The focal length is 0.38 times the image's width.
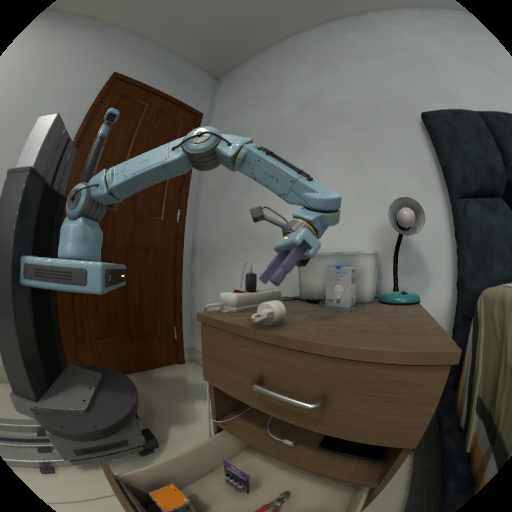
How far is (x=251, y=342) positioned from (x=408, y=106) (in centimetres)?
107.8

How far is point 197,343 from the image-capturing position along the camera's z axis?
4.041 ft

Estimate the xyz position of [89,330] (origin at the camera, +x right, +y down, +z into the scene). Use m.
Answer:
(-0.916, 0.410, 0.745)

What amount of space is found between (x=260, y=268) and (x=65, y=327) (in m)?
1.119

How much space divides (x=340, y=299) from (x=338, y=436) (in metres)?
0.326

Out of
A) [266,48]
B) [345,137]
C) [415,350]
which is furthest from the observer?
[266,48]

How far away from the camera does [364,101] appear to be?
629mm

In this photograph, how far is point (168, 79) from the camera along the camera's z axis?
1061mm

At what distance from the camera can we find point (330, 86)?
736 millimetres

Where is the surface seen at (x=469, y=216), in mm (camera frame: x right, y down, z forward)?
(661, -122, 334)

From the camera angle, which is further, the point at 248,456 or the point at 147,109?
the point at 147,109

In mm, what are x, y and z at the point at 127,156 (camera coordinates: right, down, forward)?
(-814, -630, 941)

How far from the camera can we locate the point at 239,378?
1.013ft

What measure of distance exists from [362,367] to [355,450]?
0.284 m

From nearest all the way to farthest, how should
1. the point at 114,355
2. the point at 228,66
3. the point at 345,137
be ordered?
the point at 345,137, the point at 114,355, the point at 228,66

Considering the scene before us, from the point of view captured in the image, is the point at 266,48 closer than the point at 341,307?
No

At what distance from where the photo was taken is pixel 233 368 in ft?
1.048

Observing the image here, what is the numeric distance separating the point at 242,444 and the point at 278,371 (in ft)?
1.454

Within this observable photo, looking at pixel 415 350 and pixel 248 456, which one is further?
pixel 248 456

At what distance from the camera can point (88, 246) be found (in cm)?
39.5

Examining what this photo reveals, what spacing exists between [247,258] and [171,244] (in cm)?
56.6

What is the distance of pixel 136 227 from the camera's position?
3.346 ft

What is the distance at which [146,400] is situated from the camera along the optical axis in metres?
0.690
